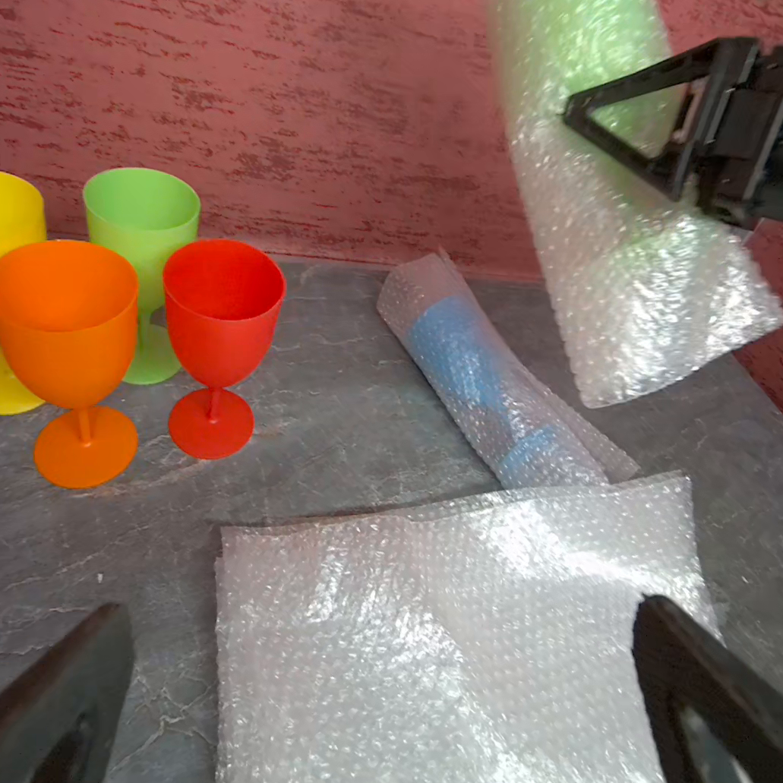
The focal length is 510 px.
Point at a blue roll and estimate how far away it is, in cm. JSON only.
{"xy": [489, 389], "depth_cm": 50.3}
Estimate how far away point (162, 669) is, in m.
0.337
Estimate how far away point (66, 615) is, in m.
0.344
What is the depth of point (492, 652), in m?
0.384
